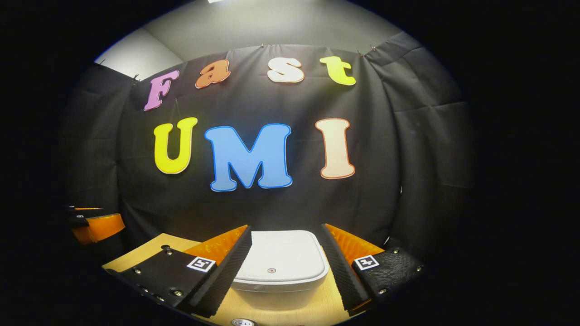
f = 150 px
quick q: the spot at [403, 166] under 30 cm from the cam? no
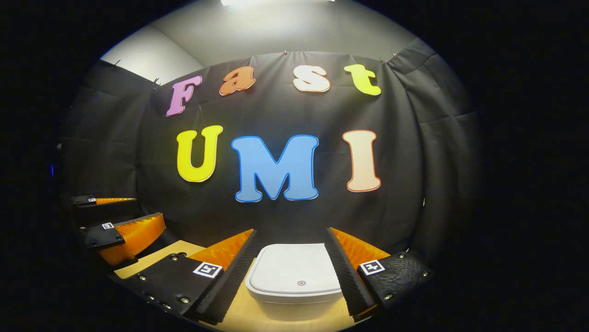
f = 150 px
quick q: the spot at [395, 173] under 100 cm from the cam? yes
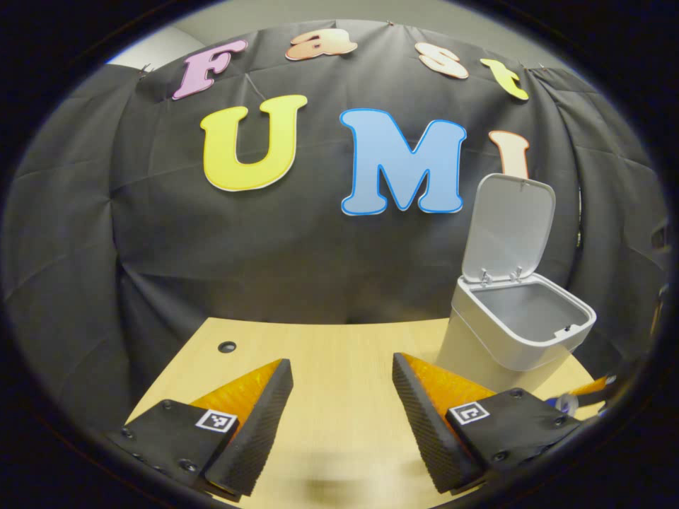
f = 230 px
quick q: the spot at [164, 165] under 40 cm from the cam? no
